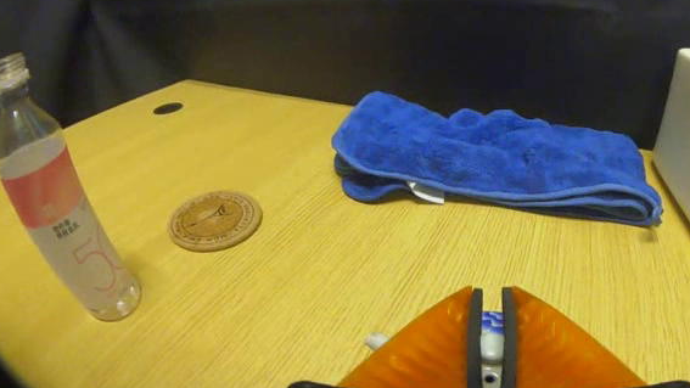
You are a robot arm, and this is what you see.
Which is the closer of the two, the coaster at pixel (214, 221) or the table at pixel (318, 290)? the table
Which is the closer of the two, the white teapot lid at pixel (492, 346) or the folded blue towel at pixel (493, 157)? the white teapot lid
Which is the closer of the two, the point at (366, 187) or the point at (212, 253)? the point at (212, 253)
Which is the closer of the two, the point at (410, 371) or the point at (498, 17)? the point at (410, 371)
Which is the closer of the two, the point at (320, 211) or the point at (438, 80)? the point at (320, 211)
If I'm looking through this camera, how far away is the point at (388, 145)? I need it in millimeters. 370 millimetres
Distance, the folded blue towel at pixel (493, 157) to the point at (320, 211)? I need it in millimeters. 172 millimetres
